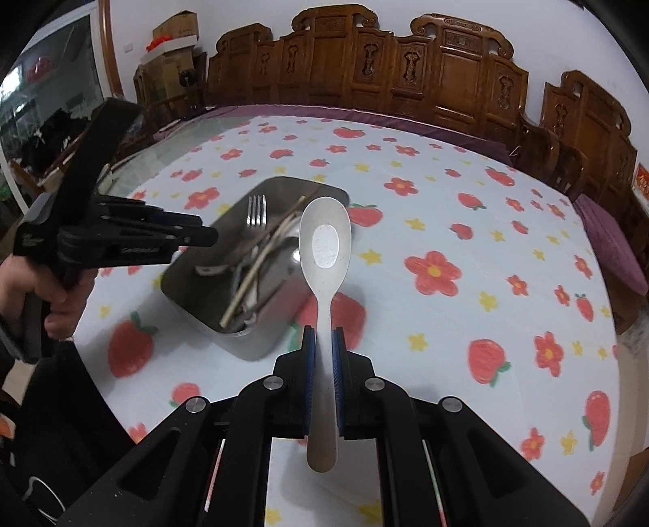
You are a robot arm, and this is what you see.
How far is pixel <416, 196> from me, looking through this camera in m?
Around 0.365m
How much more depth does pixel <129, 214> have than pixel <218, 412> in m?
Around 0.102m
For this image, determine the depth of the white spoon near <324, 251>. (in m)
Around 0.152m
what depth is pixel <189, 339> at
(in m)
Around 0.223m
Distance from camera: which is greater, pixel <527, 305> or pixel <381, 173>?
Pixel <381, 173>
Estimate the distance between the camera and pixel <299, 464>. (in m)
Around 0.152m
From the white spoon near <324, 251>, how far is pixel <527, 305> in m?
Around 0.266m
